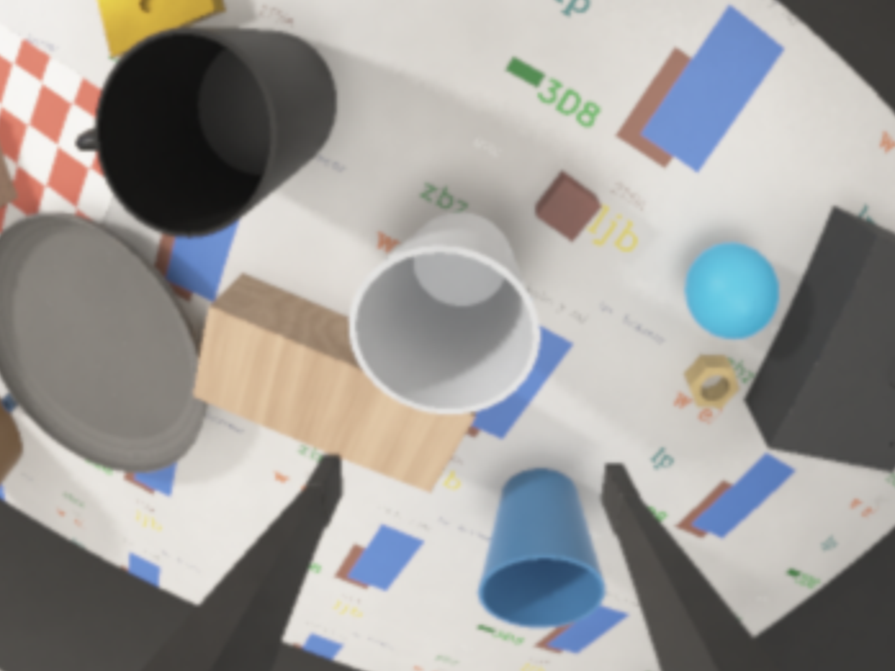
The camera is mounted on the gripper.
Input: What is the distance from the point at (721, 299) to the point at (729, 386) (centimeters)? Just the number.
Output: 9.3
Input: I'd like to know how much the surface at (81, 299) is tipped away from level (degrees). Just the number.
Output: 0
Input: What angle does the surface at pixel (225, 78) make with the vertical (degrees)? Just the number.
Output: 90
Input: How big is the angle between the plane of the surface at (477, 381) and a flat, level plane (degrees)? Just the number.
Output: 82
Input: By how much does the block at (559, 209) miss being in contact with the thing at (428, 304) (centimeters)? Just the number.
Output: 2.2
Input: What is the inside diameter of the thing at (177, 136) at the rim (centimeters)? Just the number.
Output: 9.1
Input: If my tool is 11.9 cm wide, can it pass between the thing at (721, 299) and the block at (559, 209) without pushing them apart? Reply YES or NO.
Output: NO
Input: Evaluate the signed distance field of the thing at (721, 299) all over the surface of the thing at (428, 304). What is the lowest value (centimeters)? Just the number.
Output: 9.4
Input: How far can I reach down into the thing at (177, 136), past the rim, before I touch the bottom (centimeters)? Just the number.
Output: 9.4
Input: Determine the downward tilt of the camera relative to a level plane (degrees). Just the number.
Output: 60
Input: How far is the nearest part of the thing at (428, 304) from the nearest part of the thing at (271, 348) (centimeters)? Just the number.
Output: 2.8
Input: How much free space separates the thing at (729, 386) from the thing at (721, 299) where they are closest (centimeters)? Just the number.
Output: 3.2
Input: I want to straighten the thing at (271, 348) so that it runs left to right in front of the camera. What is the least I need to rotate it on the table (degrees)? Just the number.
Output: 23
